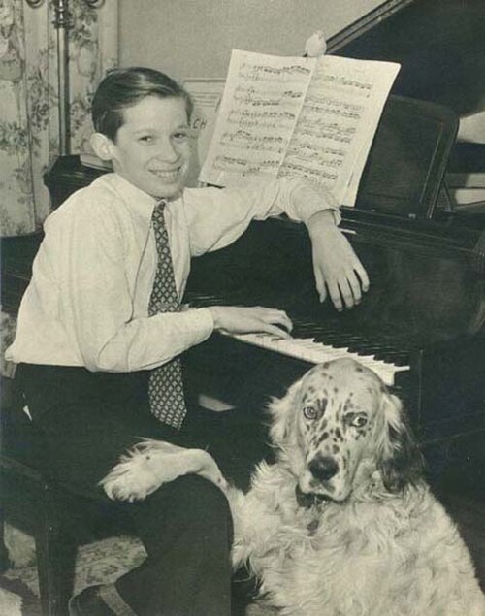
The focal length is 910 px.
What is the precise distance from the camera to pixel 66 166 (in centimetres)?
282

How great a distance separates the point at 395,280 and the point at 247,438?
508 millimetres

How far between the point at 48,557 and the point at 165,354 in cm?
50

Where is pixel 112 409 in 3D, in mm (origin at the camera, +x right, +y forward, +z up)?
(-290, 2035, -227)

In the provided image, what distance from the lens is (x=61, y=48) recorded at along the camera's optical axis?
3.29 meters

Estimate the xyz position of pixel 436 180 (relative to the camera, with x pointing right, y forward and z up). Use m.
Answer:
(0.44, 2.09, 0.29)

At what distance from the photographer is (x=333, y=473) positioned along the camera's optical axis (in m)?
1.75

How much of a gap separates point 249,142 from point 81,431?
2.98ft

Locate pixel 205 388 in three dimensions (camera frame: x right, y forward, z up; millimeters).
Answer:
(-122, 2990, -263)

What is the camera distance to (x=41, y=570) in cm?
198

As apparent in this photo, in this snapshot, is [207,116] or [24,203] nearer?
[207,116]

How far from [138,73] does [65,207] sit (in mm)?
334

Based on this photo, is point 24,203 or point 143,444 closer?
point 143,444

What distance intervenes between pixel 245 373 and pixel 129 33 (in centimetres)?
199

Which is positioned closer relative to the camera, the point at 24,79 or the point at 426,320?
the point at 426,320

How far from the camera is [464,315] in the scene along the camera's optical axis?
197cm

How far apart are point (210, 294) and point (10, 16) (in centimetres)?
147

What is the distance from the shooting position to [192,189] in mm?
2314

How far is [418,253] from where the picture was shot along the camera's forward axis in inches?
80.7

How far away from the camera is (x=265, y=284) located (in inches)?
92.0

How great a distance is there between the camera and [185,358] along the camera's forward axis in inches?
99.2

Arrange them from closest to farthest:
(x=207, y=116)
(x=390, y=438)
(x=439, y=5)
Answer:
(x=390, y=438)
(x=439, y=5)
(x=207, y=116)

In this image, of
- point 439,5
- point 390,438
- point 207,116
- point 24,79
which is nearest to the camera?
point 390,438
